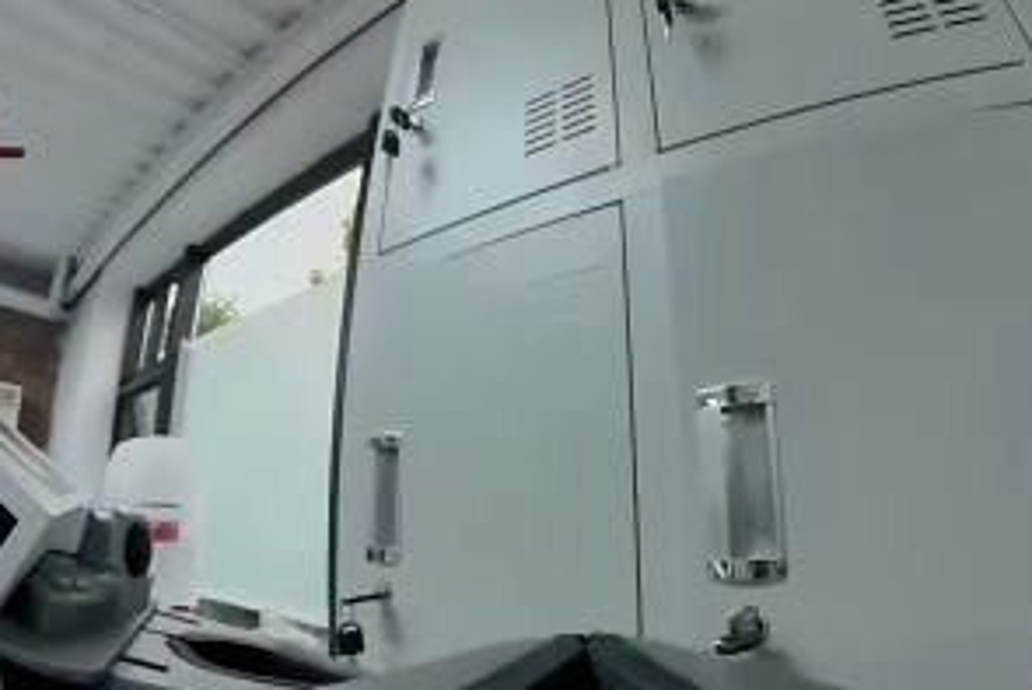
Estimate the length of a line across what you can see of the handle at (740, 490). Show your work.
True span ≈ 11.3 cm
Edge pixels: (732, 381), (747, 584)
Span in pixels = √((747 − 732)² + (584 − 381)²) = 204 px
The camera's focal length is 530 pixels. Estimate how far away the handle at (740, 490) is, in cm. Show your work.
Distance from the camera = focal length × true span / span in pixels = 530 × 11.3 / 204 = 29.4 cm
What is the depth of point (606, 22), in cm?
41.0
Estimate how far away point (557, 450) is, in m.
0.35
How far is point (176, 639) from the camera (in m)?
0.13
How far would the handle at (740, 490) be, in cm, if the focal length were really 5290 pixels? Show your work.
Distance from the camera = focal length × true span / span in pixels = 5290 × 11.3 / 204 = 293.0 cm
